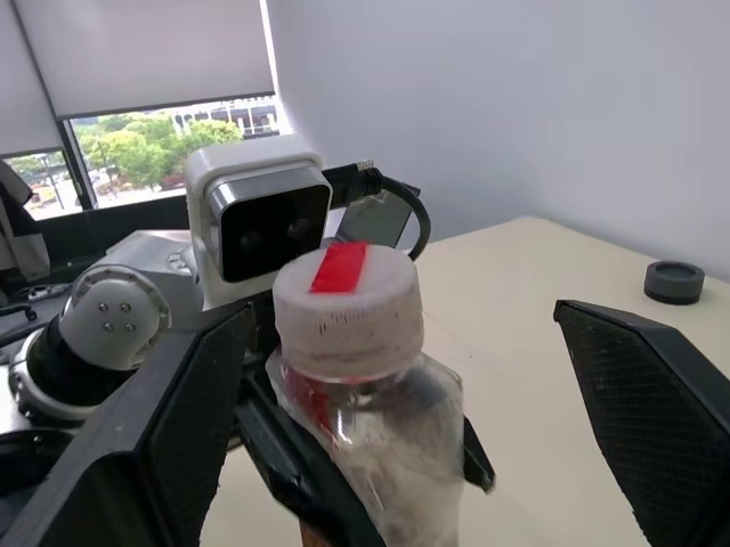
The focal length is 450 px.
Operator: What's nearer the camera in this picture, point (313, 357) or point (348, 204)?
A) point (313, 357)
B) point (348, 204)
Robot: A) point (313, 357)
Operator: What's nearer the camera in this picture, point (286, 313) or point (171, 267)?
A) point (171, 267)
B) point (286, 313)
Robot: B) point (286, 313)
Operator: What's nearer the camera in this picture, point (631, 390) or point (319, 286)?
A) point (631, 390)
B) point (319, 286)
Robot: A) point (631, 390)
Operator: At what distance from the camera does point (351, 179) appear?
A) 43.9 cm
B) 27.6 cm
C) 17.4 cm
D) 69.9 cm
Robot: C) 17.4 cm
Operator: what is distance between point (171, 267) and point (313, 357)
A) 13.6 cm
B) 28.3 cm
Robot: A) 13.6 cm
Operator: distance from point (319, 286) to point (286, 313)?
Robot: 1.0 cm
Operator: How far does point (351, 179) sit from point (631, 390)?
A) 6.0 cm
B) 25.0 cm
C) 12.3 cm
Robot: C) 12.3 cm
